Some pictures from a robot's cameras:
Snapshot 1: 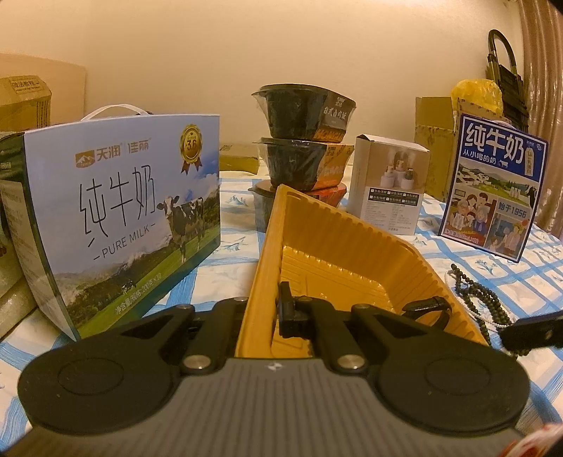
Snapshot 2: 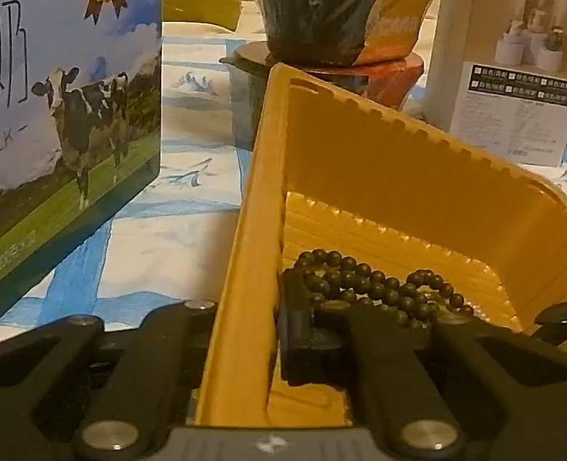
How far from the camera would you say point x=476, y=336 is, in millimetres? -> 89
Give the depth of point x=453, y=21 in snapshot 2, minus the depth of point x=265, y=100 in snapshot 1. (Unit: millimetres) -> 71
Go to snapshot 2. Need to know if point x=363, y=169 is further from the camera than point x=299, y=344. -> Yes.
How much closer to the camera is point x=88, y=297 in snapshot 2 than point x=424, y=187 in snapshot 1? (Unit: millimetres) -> 180
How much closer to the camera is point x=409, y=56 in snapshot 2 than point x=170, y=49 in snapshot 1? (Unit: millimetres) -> 463
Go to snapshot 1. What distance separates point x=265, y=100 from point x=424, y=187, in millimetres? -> 345
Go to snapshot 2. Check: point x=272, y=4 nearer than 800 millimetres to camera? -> Yes.
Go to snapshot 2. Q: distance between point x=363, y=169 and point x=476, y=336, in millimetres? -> 234
